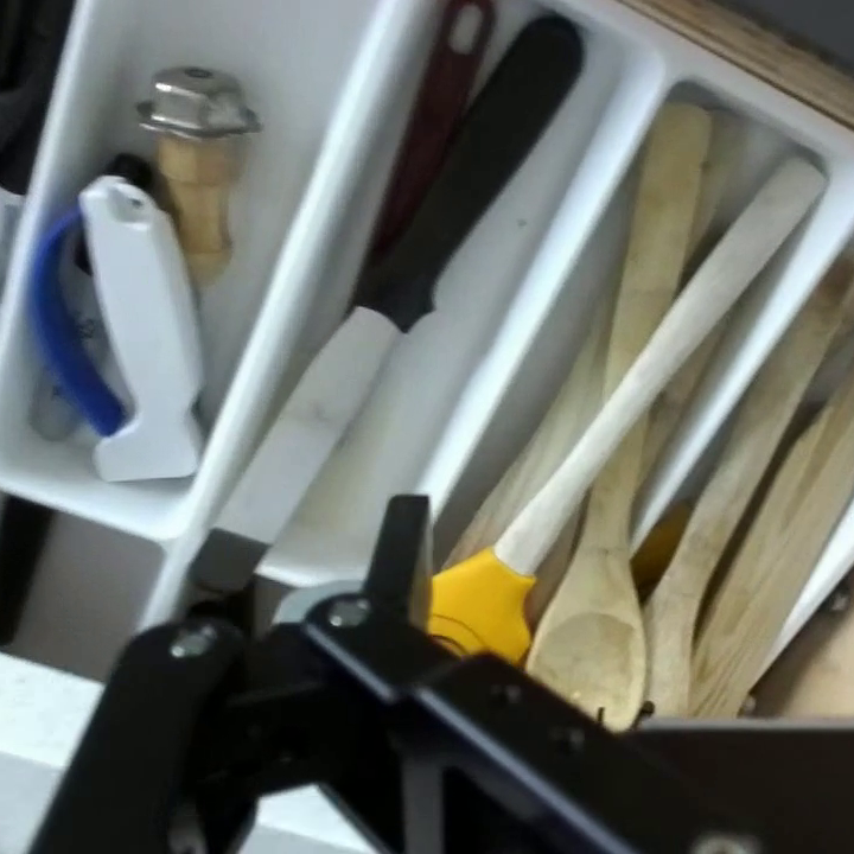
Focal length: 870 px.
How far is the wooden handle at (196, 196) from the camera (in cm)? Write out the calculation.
Physical span ≈ 5.9 cm
Edge pixels: (196, 140), (196, 284)
Span in pixels = 284 − 140 = 144 px
Distance from the camera = focal length × physical span / span in pixels = 870 × 5.9 / 144 = 35.6 cm
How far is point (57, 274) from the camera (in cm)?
34.9
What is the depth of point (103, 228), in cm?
32.9
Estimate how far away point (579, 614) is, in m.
0.401
